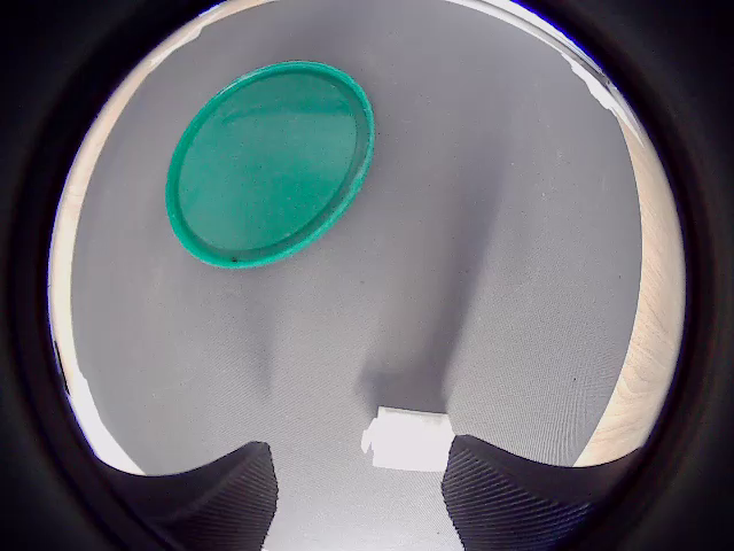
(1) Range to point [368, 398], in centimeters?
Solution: It's roughly 10.1 cm from the lens.
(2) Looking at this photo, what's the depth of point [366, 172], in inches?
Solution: It's roughly 3.9 in from the lens.
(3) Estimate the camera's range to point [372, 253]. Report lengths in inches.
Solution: Looks like 3.9 in.
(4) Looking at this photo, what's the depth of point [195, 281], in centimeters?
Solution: That's 10.4 cm.
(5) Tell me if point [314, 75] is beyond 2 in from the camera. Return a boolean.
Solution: True
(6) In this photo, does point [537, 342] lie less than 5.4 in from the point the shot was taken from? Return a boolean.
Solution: True
